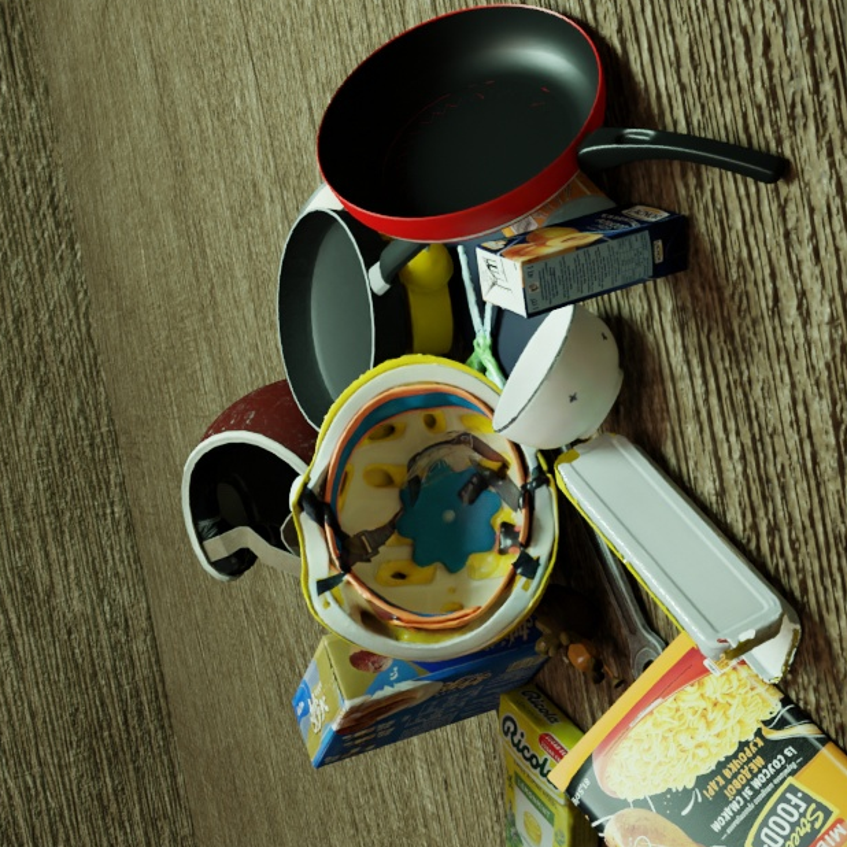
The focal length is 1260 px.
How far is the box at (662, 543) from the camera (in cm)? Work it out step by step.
Edge pixels: (577, 445), (785, 674)
Physical size ≈ 21.2 cm
Size in pixels = √((785 - 577)² + (674 - 445)²) = 309 px
Depth = focal length × physical size / size in pixels = 1260 × 21.2 / 309 = 86.4 cm
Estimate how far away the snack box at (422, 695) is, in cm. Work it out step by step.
Edge pixels: (293, 711), (542, 628)
Physical size ≈ 23.4 cm
Size in pixels = √((542 - 293)² + (711 - 628)²) = 262 px
Depth = focal length × physical size / size in pixels = 1260 × 23.4 / 262 = 112.5 cm
